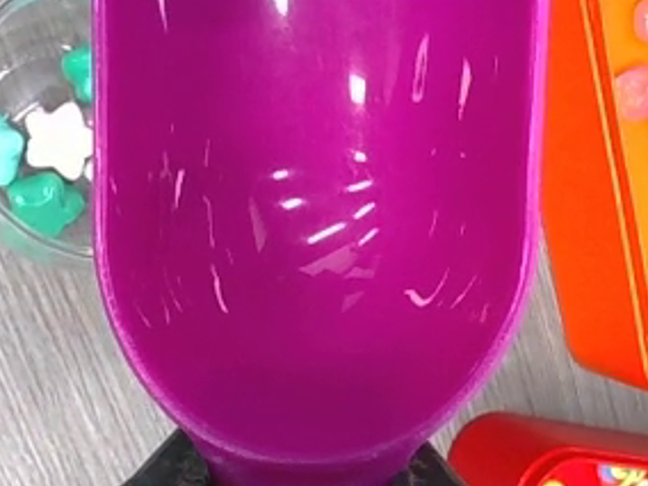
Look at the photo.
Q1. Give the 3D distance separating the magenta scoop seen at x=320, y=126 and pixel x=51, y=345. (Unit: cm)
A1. ~21.1 cm

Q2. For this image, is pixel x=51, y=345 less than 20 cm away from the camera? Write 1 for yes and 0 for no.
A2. 0

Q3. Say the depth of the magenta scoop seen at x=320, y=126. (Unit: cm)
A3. ~13.3 cm

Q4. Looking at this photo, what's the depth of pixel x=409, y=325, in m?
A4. ~0.123 m

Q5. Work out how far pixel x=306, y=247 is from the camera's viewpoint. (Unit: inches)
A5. ~5.1 in

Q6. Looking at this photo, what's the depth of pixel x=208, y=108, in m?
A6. ~0.130 m

